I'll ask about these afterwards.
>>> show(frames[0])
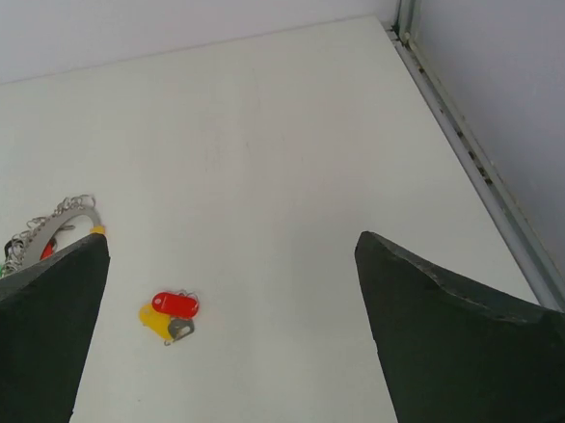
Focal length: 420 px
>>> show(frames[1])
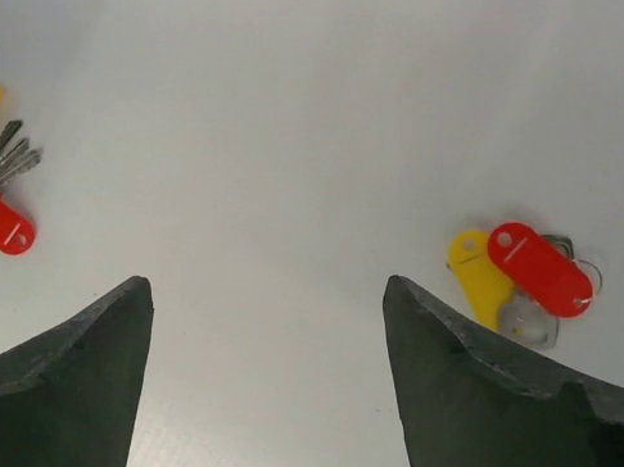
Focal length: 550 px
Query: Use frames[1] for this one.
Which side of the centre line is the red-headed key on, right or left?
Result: right
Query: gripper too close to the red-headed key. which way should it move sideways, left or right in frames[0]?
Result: right
